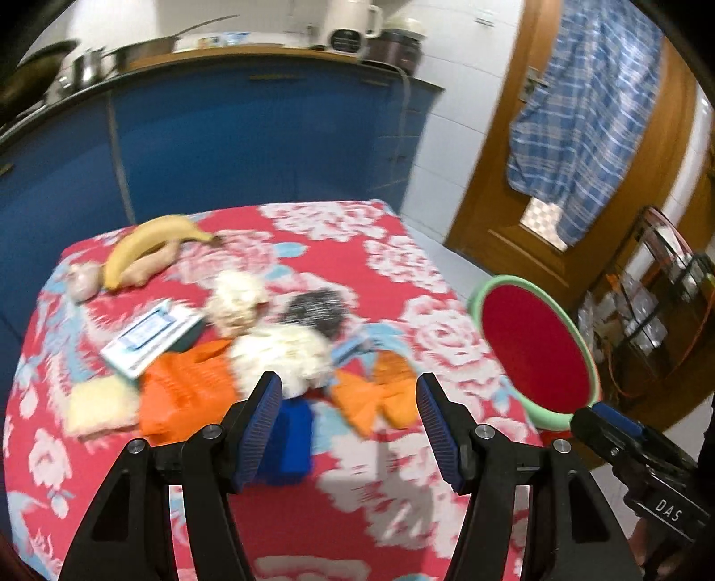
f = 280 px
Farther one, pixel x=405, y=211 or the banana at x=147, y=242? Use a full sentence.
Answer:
Looking at pixel x=405, y=211 and the banana at x=147, y=242, the one further back is pixel x=405, y=211.
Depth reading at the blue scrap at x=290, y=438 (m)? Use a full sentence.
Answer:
The distance from the camera to the blue scrap at x=290, y=438 is 0.156 m.
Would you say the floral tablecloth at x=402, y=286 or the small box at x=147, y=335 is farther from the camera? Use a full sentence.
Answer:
Out of the floral tablecloth at x=402, y=286 and the small box at x=147, y=335, the one further from the camera is the floral tablecloth.
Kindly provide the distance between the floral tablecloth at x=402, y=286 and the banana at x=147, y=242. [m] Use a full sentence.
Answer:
The segment joining the floral tablecloth at x=402, y=286 and the banana at x=147, y=242 has a length of 0.314 m.
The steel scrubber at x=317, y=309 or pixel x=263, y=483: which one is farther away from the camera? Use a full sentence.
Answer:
Of the pair the steel scrubber at x=317, y=309 and pixel x=263, y=483, the one farther out is the steel scrubber at x=317, y=309.
